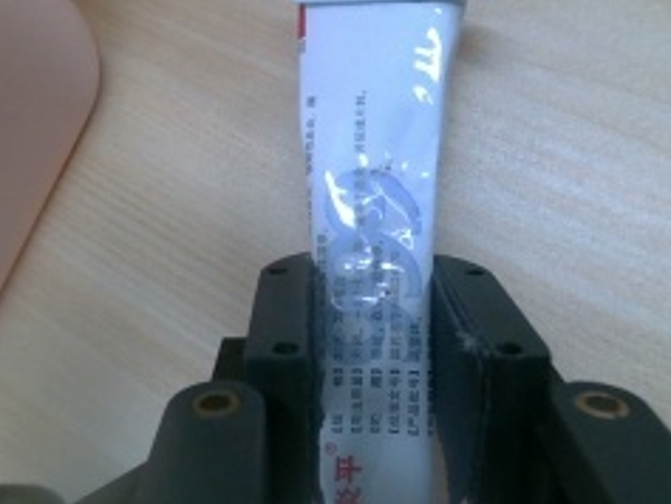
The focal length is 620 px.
Seen from the camera, pixel (29, 420) lies at a depth of 14.1 cm.
In this image, the depth of pixel (176, 12) is roughly 13.8 cm.
In this image, the depth of pixel (58, 448) is roughly 13.9 cm.
Of pixel (12, 222) and pixel (394, 437), nearest the camera position is pixel (394, 437).
In this photo, of pixel (403, 426) and pixel (474, 261), the one closer to the camera is pixel (403, 426).
A straight line from pixel (29, 420) to pixel (403, 426) would be 9.7 cm long.
